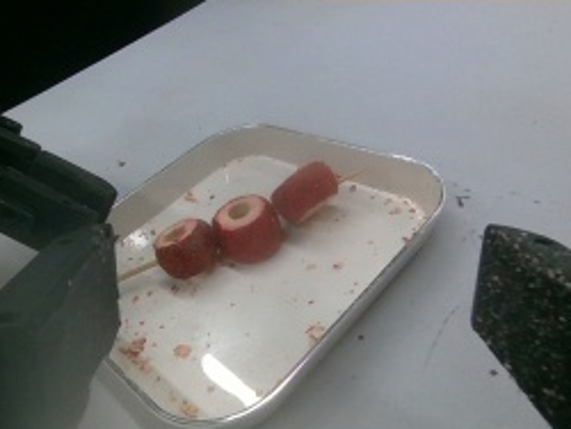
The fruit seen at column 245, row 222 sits 21.4 cm from the camera.
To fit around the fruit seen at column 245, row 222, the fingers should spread 2.9 cm.
